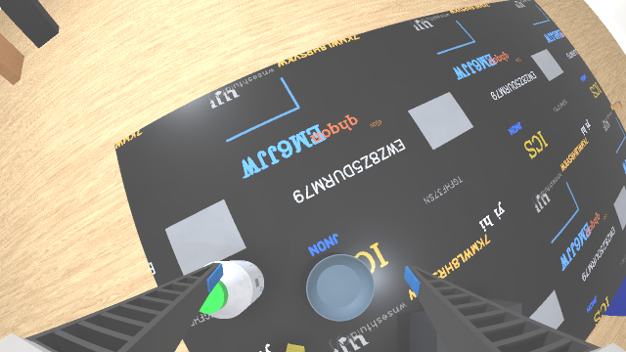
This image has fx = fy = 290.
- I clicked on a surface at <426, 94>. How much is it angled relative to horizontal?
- 0 deg
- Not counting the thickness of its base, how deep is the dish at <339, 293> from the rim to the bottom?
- 2.2 cm
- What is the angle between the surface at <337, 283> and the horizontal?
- 0 deg
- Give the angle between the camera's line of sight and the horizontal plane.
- 74 deg
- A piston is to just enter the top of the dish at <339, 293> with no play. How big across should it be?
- 8.0 cm
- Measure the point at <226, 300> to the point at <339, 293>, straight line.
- 17.3 cm
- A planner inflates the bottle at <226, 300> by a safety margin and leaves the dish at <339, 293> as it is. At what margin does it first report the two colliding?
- 5.3 cm
